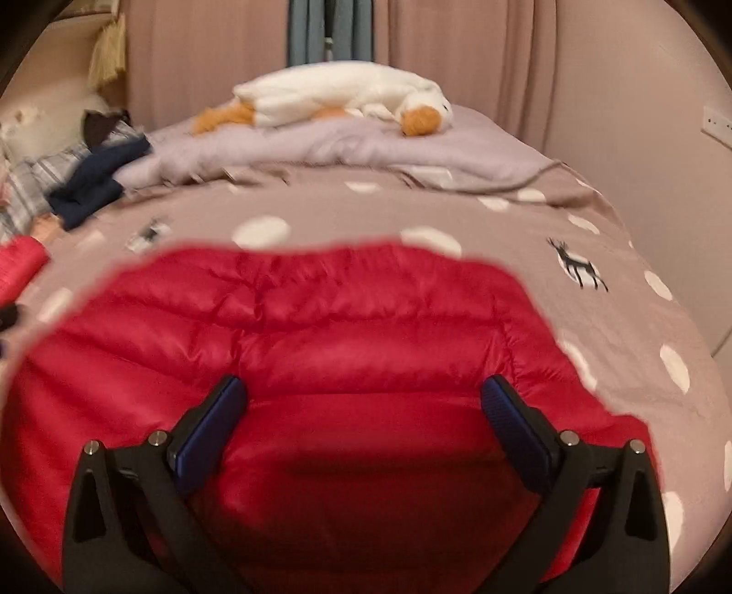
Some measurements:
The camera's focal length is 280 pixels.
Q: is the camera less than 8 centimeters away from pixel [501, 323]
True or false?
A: False.
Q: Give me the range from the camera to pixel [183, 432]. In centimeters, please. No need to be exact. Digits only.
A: 7
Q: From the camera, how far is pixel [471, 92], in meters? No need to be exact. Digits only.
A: 0.96
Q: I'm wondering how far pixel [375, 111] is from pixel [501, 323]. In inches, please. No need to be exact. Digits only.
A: 24
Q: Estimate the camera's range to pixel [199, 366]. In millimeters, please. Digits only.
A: 114
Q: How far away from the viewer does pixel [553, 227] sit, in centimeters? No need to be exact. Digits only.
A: 36
